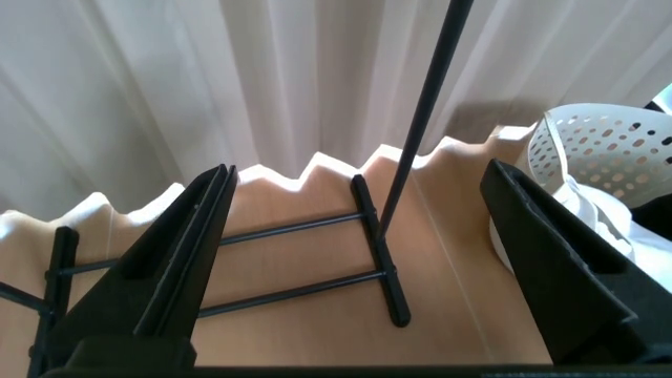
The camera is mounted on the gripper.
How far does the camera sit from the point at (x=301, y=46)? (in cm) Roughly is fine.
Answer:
66
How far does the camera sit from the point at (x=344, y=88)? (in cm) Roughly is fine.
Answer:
76
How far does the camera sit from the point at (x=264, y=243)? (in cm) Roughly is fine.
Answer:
88
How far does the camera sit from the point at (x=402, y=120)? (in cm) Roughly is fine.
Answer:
94
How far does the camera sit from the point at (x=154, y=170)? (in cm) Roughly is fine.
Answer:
82
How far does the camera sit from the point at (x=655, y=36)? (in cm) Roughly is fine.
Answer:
86
